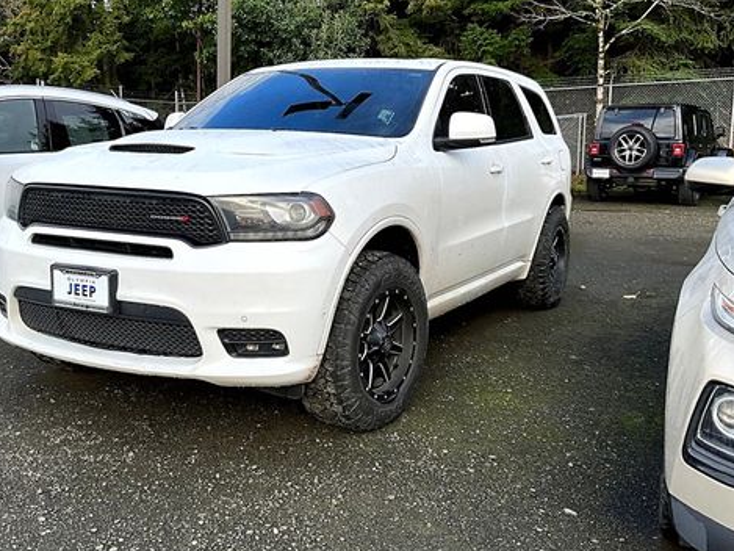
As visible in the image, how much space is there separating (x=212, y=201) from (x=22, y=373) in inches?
74.8

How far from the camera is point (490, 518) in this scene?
8.87 feet

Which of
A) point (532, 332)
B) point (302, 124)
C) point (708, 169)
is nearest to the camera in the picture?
point (708, 169)

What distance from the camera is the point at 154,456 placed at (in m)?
3.06

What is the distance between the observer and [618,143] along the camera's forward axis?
502 inches

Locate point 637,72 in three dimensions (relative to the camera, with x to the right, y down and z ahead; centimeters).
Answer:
(750, -563, 2090)

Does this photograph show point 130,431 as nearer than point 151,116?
Yes

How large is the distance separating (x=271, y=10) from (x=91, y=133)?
1662 centimetres

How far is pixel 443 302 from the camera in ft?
13.1

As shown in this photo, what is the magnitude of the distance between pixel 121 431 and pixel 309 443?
2.81 feet

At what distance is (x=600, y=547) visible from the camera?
255cm

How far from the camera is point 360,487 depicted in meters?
2.88

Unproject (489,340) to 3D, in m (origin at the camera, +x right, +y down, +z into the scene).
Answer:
(0.78, 0.42, 4.82)

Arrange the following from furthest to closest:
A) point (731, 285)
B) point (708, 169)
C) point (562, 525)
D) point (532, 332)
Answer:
point (532, 332)
point (708, 169)
point (562, 525)
point (731, 285)

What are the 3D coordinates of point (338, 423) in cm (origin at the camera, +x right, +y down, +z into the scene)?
(-12, 63, 316)

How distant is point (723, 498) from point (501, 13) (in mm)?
23065

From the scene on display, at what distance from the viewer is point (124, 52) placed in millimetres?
26634

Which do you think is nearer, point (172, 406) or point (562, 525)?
point (562, 525)

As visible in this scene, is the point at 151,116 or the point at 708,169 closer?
the point at 708,169

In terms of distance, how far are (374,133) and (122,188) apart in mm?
1374

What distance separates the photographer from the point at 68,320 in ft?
9.77

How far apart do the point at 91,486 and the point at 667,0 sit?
20336 mm

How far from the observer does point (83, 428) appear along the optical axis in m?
3.29
